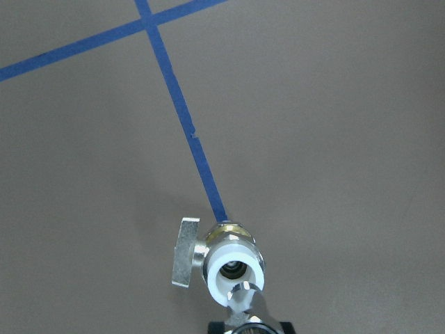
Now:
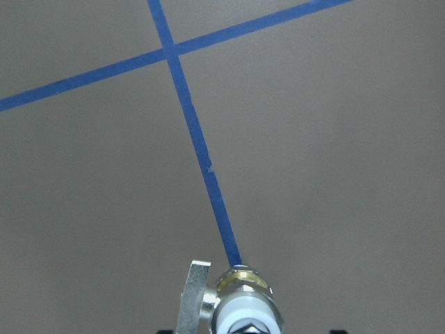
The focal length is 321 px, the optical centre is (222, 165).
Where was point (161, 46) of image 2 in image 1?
[139, 17]
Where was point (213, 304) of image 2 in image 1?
[203, 253]
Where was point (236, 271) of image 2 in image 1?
[222, 225]
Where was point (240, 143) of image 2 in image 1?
[221, 109]
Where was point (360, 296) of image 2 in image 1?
[332, 241]
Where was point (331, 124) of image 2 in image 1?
[304, 88]
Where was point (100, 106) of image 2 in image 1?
[83, 78]
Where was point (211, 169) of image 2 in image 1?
[195, 135]
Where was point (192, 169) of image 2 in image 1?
[177, 136]
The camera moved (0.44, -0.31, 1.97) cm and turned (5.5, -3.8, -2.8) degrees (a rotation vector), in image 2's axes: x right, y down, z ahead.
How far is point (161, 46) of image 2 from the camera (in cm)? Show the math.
Match in image 1: (139, 17)
Lens distortion: small
Corrected for the turn = (139, 17) rotated by (-5.5, 3.8, 2.8) degrees = (170, 51)
Parallax in x = 170 − 161 = 9 px, too small to triangulate
Depth by eye ≈ 26.4 cm
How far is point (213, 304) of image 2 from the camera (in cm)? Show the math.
Match in image 1: (203, 253)
Lens distortion: small
Corrected for the turn = (203, 253) rotated by (-5.5, 3.8, 2.8) degrees = (219, 286)
Parallax in y = 286 − 304 = -18 px
Pixels from centre = 286 − 165 = 121 px
Depth = (focal length × move down − pixels from centre × move ahead) ÷ parallax = (321 × (-0.31) − 121 × 1.97) ÷ (-18) = (-99.51 − 238.37) ÷ (-18) = -337.88 ÷ (-18) = 18.8 cm
